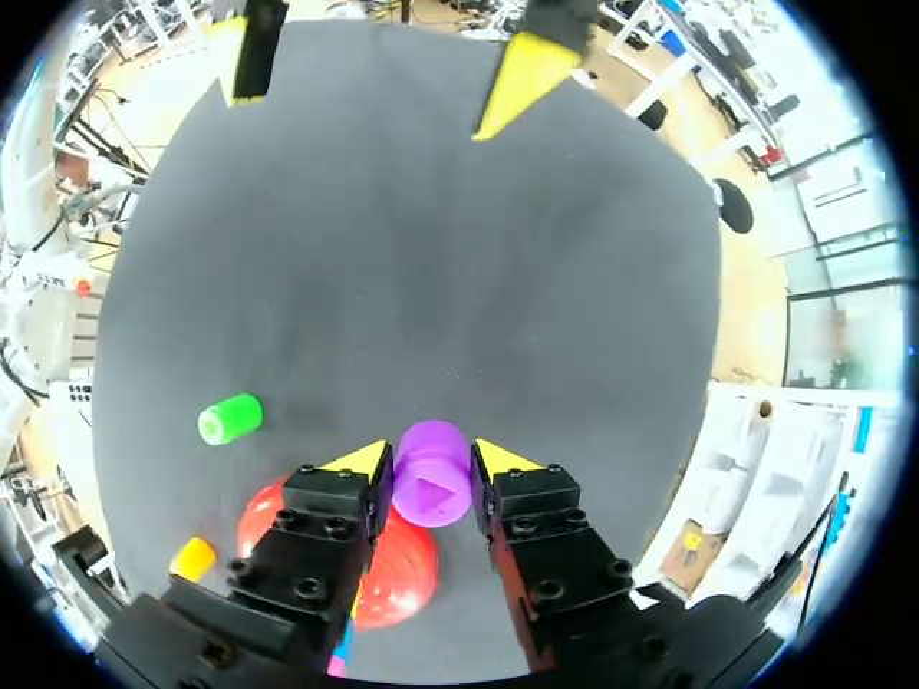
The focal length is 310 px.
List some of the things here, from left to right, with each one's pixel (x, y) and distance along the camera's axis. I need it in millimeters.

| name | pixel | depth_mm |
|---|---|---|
| green cylinder | [223, 422] | 143 |
| red plate | [401, 579] | 175 |

